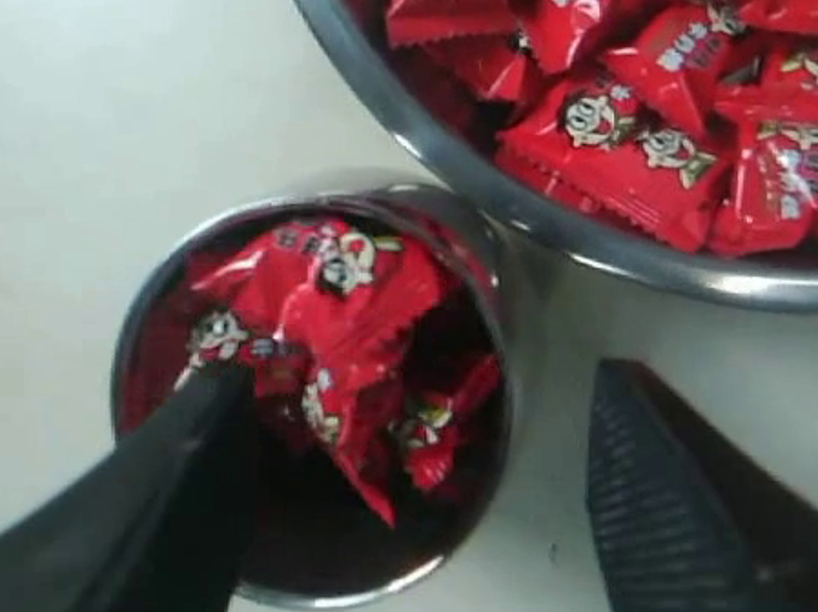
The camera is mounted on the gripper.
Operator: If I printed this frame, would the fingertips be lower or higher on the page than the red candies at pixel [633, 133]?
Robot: lower
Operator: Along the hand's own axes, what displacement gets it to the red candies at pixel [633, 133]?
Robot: 4.5 cm right, then 1.5 cm up, then 8.2 cm forward
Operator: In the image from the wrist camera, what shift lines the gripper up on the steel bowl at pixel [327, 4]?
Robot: 1.9 cm left, then 4.2 cm up
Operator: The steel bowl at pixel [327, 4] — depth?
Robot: 18.4 cm
